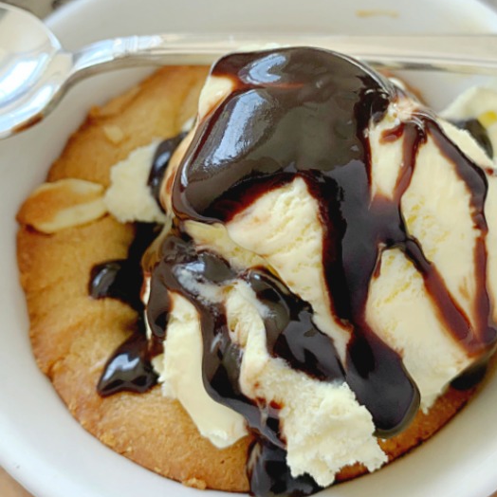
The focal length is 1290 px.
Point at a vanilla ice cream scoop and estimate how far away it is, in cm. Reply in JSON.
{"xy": [332, 261], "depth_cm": 22.7}
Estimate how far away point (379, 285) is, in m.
0.231
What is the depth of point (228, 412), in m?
0.240
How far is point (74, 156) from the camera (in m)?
0.285
